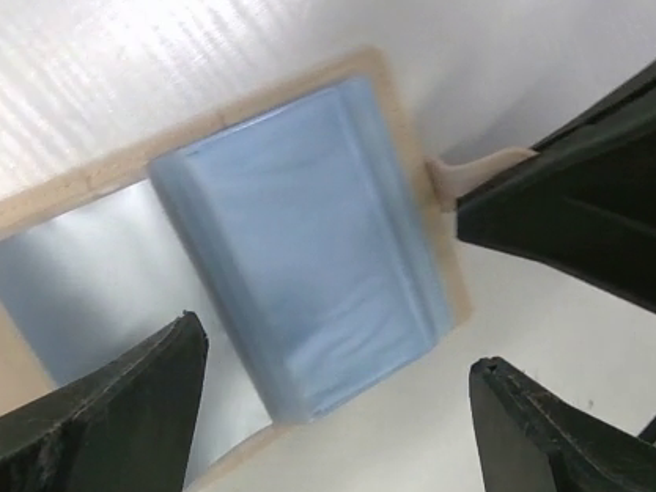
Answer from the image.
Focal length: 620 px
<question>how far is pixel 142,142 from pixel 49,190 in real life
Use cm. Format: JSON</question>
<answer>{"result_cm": 2.9}</answer>
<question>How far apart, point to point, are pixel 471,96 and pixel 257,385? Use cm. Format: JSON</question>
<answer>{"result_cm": 12.6}</answer>
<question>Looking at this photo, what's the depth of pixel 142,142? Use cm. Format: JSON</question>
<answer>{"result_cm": 18.4}</answer>
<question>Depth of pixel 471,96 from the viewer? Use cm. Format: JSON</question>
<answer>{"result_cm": 22.2}</answer>
